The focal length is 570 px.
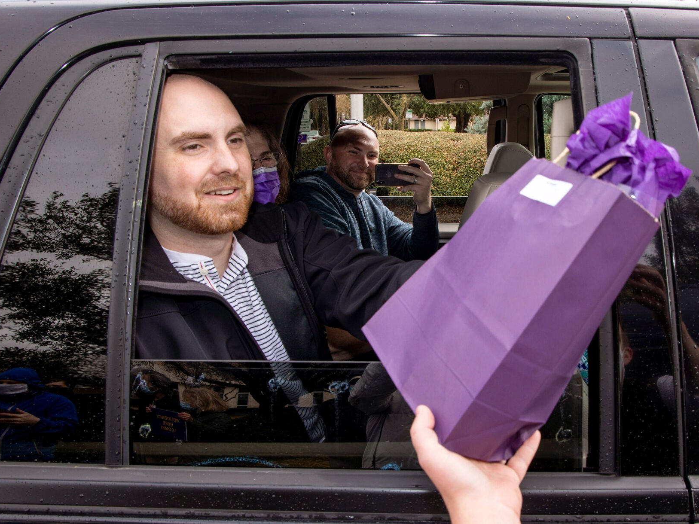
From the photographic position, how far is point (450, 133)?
9164mm

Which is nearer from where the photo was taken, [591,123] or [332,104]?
[591,123]

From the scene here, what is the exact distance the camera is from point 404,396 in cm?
87

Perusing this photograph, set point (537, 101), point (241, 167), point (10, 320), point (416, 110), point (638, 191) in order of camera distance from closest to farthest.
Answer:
point (638, 191) < point (10, 320) < point (241, 167) < point (537, 101) < point (416, 110)

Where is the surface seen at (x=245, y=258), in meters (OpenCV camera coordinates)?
(-0.30, -0.01, 1.65)

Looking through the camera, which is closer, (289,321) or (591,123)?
(591,123)

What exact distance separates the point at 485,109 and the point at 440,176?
9.45 feet

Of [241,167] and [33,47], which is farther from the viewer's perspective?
[241,167]

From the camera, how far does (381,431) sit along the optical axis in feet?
3.49

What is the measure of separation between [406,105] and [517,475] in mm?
7263

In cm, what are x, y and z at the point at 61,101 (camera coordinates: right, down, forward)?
(-54, -30, 108)

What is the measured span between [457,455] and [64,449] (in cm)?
71

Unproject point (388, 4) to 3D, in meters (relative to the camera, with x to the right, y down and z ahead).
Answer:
(0.07, -0.49, 1.08)

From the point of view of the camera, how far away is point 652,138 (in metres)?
0.99

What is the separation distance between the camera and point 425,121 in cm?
1245

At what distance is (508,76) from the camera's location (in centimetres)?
234

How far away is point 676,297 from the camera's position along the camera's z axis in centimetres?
97

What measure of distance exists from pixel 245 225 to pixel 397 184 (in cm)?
129

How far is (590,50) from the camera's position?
40.8 inches

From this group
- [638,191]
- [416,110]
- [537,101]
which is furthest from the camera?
[416,110]

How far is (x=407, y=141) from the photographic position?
796cm

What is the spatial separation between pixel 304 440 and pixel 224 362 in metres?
0.21

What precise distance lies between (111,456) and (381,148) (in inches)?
272
